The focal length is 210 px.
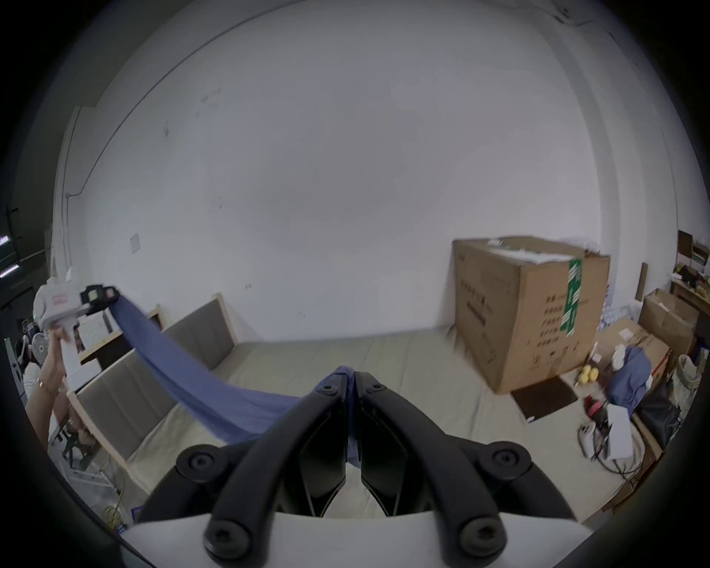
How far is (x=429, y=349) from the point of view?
993 millimetres

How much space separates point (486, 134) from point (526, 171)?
12.63 inches

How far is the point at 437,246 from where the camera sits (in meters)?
1.058

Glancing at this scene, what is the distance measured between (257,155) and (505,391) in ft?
5.540

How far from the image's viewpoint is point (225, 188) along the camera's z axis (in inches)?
42.58

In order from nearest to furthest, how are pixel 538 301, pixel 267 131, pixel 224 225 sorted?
pixel 538 301 → pixel 267 131 → pixel 224 225

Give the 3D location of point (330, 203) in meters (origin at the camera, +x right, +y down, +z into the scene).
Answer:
(-0.133, -0.427, 1.057)

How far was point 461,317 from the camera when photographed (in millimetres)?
1033

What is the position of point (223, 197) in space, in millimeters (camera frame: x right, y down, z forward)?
(-835, -554, 1099)

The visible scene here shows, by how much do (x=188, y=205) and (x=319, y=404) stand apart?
5.572ft

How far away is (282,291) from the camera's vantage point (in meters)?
1.235

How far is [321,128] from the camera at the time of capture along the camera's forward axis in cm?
93.1

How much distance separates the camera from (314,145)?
96.5 centimetres

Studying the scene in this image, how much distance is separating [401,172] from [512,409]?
115.3 centimetres

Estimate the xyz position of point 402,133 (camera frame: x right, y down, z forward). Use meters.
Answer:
(0.248, -0.785, 0.895)

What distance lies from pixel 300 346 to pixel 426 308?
0.784 meters

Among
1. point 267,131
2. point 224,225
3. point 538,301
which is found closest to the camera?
point 538,301

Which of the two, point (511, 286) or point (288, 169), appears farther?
point (288, 169)

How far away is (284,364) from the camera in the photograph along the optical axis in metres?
1.048

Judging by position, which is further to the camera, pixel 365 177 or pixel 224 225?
pixel 224 225

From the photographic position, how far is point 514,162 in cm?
83.5

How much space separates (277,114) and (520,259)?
1391mm

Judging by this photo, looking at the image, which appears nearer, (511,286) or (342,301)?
(511,286)
